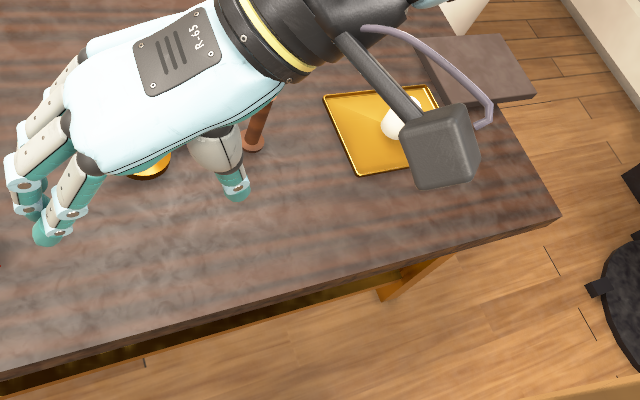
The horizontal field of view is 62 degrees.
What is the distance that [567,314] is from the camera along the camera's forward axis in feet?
6.93

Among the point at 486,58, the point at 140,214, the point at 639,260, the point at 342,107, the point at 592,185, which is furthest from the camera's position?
the point at 592,185

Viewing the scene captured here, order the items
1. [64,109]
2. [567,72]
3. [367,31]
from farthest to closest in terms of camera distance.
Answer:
[567,72] → [64,109] → [367,31]

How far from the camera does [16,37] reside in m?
1.05

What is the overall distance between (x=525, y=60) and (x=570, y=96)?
0.30m

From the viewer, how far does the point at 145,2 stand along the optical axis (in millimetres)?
1202

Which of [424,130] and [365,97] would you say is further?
[365,97]

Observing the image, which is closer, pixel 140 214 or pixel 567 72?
pixel 140 214

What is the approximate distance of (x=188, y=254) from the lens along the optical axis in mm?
950

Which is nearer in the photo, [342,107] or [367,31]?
[367,31]

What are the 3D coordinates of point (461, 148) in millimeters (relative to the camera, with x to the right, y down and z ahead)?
(50, -18, 188)

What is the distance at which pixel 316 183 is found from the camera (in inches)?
43.68

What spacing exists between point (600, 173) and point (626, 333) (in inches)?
32.51

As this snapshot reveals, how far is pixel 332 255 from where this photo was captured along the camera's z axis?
1040 millimetres

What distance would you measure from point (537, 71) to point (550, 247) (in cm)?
107.1

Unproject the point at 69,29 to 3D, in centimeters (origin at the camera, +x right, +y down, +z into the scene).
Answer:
(-52.1, -35.5, 110.3)

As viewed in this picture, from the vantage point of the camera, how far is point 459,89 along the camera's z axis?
1350 millimetres

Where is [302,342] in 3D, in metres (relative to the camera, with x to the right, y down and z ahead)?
(-0.057, 0.464, 1.726)

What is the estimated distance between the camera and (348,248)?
105.8 centimetres

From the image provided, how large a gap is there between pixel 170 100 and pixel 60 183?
81 mm

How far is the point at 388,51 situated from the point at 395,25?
1.20 m

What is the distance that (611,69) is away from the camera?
304.2cm

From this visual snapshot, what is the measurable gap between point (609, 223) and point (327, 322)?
4.898 feet
